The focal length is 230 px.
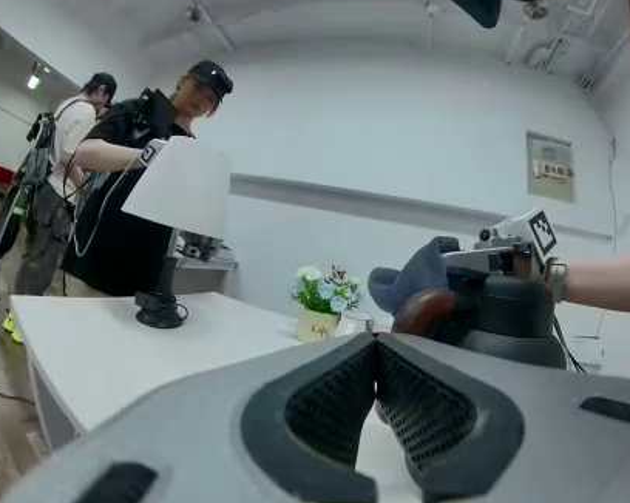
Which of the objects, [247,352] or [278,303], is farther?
[278,303]

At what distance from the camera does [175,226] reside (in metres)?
0.387

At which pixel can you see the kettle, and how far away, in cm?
[514,318], 13.8 cm

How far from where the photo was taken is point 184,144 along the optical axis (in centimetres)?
41.3

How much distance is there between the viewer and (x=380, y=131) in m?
1.705

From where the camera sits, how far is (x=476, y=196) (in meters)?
1.427

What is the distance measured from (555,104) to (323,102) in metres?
2.277

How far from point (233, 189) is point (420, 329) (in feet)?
7.713

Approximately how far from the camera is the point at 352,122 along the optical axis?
1795 mm

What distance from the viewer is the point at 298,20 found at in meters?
1.845

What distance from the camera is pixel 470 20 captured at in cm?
116.3

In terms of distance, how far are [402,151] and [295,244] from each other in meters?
1.152

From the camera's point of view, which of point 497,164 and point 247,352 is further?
point 497,164

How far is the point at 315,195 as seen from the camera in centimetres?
193.1

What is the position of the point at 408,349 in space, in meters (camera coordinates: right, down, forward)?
(0.040, 0.045, 0.096)

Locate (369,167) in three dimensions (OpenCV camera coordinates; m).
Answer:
(0.416, -0.664, 1.718)

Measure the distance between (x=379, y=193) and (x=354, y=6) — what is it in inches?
74.62

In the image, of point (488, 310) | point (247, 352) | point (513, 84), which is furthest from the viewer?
point (513, 84)
